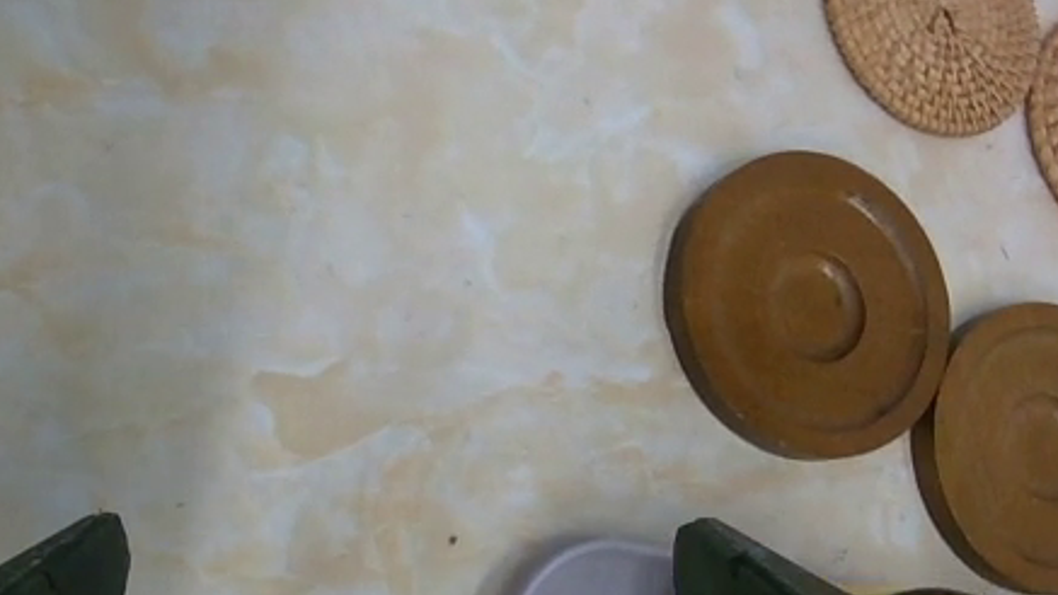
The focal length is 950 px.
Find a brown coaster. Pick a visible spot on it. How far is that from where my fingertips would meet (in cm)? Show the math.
Where the fingertips would meet: at (400, 544), depth: about 14.9 cm
Brown coaster: at (805, 293), depth: about 33.1 cm
Forward = object depth - fingertip depth = 33.1 - 14.9 = 18.2 cm
Right of the fingertips: about 14.3 cm
Down from the fingertips: about -6.4 cm
Straight-line distance = sqrt(forward^2 + right^2 + down^2) = sqrt(18.2^2 + 14.3^2 + (-6.4)^2) = 24.0 cm
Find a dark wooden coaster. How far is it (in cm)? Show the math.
Location: (1037, 468)
Opposite edges: (1035, 305), (1035, 591)
Size in the image = 591 - 305 = 286 px
Real size: about 10.5 cm
Depth = focal length * real size / size in the image = 950 * 10.5 / 286 = 34.9 cm
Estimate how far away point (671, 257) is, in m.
0.32
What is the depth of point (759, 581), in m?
0.12
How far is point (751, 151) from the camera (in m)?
0.34
